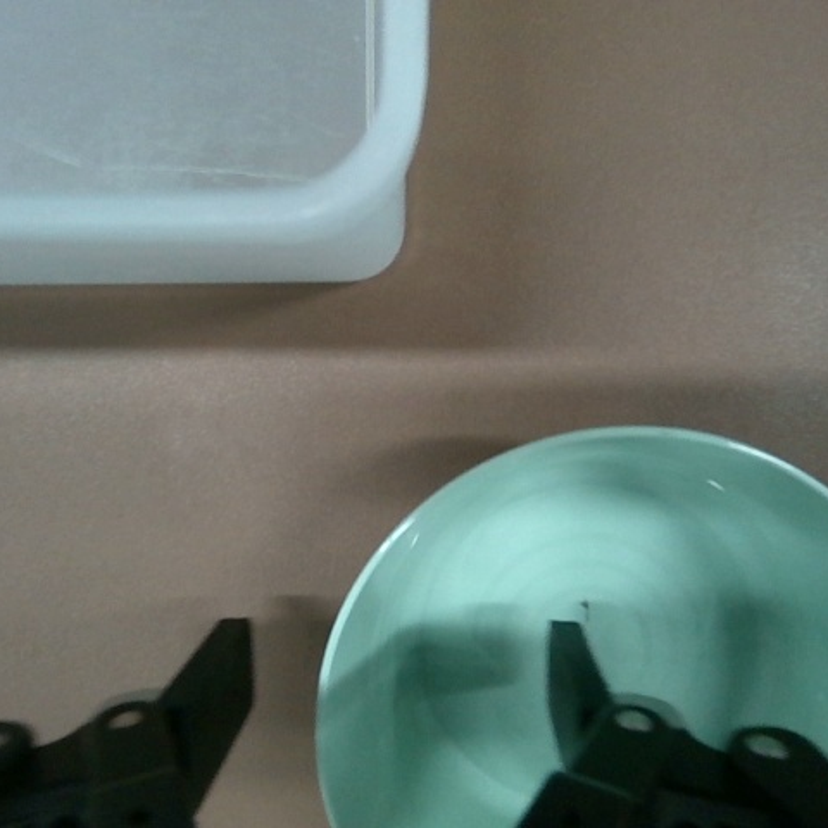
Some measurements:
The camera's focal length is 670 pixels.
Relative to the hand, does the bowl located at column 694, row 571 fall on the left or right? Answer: right
